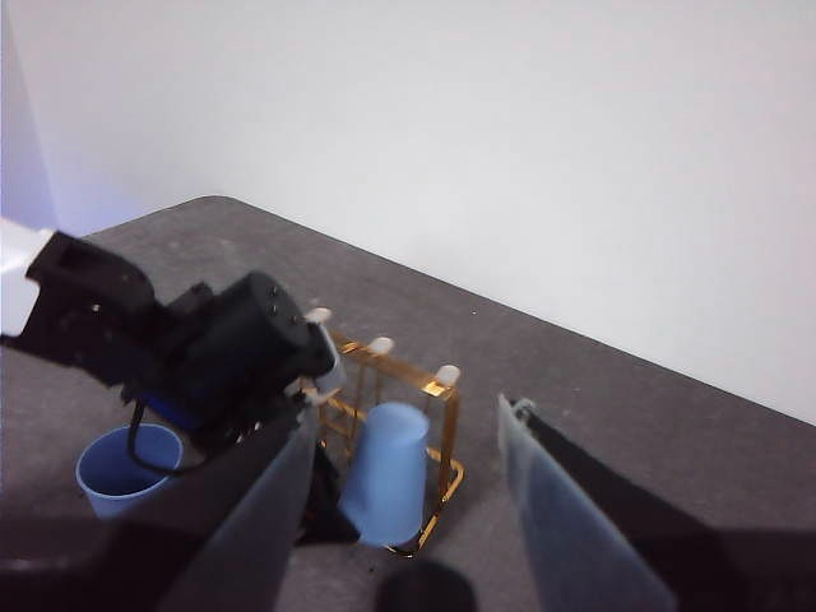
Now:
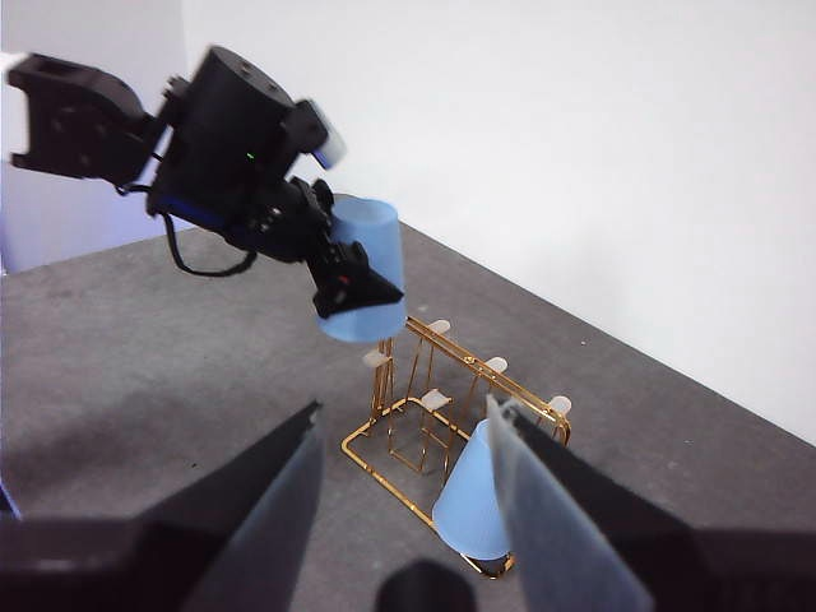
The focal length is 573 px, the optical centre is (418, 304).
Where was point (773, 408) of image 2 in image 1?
[648, 348]
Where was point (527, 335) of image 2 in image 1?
[421, 314]
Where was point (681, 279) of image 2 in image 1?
[554, 241]
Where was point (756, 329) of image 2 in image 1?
[624, 278]
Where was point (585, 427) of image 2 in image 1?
[484, 391]
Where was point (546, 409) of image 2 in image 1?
[434, 381]
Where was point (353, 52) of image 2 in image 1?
[206, 47]
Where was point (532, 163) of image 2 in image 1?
[403, 145]
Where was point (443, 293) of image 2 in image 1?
[333, 284]
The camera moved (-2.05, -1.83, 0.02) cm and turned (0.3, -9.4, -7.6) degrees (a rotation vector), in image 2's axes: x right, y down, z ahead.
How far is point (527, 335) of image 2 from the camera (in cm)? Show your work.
Match in image 1: (421, 314)
Lens distortion: small
Corrected for the turn = (421, 314) rotated by (-0.3, 9.4, 7.6) degrees = (514, 324)
Parallax in x = 514 - 527 = -13 px
Pixels from centre = 514 - 418 = 96 px
Depth = (focal length × move right - pixels from centre × move ahead) / parallax = (573 × (-2.05) - 96 × 0.02) / (-13) = (-1174.65 - 1.92) / (-13) = -1176.57 / (-13) = 90.5 cm
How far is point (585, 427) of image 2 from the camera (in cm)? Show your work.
Match in image 1: (484, 391)
Lens distortion: small
Corrected for the turn = (484, 391) rotated by (-0.3, 9.4, 7.6) degrees = (569, 411)
Parallax in x = 569 - 585 = -16 px
Pixels from centre = 569 - 418 = 151 px
Depth = (focal length × move right - pixels from centre × move ahead) / parallax = (573 × (-2.05) - 151 × 0.02) / (-16) = (-1174.65 - 3.02) / (-16) = -1177.67 / (-16) = 73.6 cm
